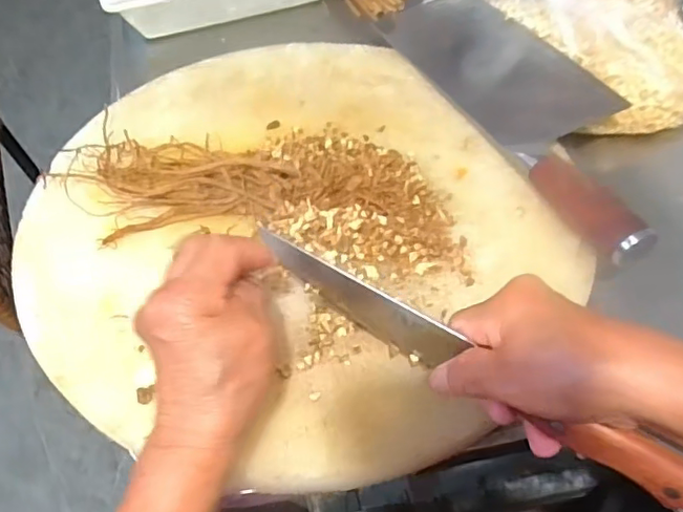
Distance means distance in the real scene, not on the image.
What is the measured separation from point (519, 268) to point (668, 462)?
0.513 ft

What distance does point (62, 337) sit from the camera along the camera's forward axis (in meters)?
0.383

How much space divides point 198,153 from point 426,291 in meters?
0.211

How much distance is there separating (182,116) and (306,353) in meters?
0.255

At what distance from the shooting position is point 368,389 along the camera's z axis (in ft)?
1.148

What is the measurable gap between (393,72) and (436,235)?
195 millimetres

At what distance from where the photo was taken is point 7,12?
5.954 ft

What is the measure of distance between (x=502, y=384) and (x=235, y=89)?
14.29 inches

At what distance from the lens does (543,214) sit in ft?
1.438

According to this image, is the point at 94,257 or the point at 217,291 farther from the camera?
the point at 94,257

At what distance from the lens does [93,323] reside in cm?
39.2

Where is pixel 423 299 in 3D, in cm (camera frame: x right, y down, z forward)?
(5.1, 2.9, 39.2)

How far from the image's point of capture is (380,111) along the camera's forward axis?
51.4 cm

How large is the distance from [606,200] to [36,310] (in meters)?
0.386

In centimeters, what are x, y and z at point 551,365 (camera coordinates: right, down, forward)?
(9.1, 4.9, 27.1)

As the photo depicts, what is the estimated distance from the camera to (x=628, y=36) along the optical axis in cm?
53.6

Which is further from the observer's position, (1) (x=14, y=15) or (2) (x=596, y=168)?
(1) (x=14, y=15)

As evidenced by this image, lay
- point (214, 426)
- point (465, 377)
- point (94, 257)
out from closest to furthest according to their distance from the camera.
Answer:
point (214, 426)
point (465, 377)
point (94, 257)

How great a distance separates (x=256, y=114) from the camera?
51.2cm

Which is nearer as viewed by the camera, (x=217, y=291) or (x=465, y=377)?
(x=217, y=291)

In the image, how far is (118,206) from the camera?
441 mm

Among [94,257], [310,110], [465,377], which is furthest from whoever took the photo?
[310,110]

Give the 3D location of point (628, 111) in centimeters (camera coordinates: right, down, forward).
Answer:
(22.6, -11.2, 51.7)
